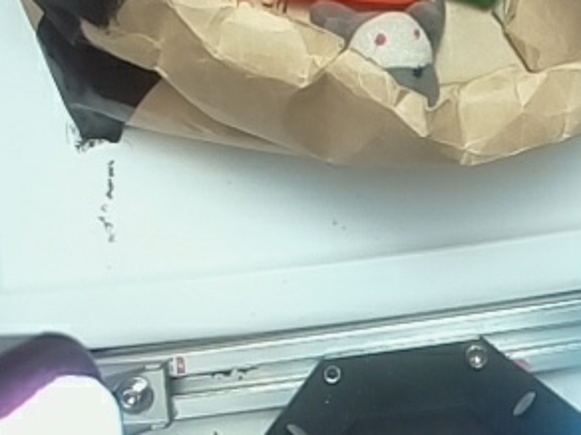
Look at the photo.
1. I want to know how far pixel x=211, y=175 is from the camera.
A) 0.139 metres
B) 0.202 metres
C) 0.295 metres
C) 0.295 metres
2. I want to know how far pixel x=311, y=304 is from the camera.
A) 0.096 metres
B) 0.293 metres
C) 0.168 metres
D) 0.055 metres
B) 0.293 metres
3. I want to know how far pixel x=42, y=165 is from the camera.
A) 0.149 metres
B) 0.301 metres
B) 0.301 metres
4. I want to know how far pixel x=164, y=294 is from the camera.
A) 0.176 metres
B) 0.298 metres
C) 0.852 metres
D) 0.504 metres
B) 0.298 metres
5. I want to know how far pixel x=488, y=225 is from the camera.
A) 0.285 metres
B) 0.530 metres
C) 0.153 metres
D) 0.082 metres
A) 0.285 metres
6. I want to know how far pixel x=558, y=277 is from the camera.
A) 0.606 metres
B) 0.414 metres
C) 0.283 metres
C) 0.283 metres
